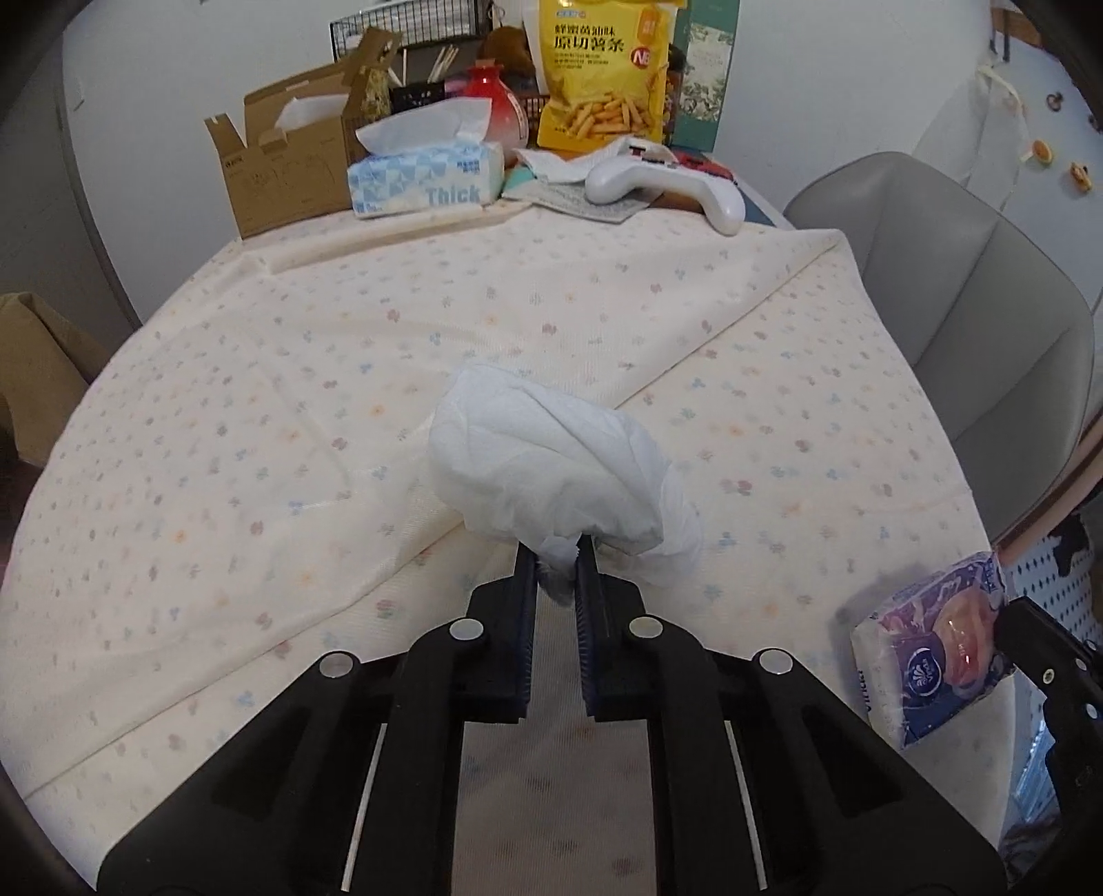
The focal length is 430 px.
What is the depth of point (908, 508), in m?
0.162
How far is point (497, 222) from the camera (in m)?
0.319
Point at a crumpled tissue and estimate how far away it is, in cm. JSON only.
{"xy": [552, 469], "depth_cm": 11.5}
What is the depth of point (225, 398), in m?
0.198
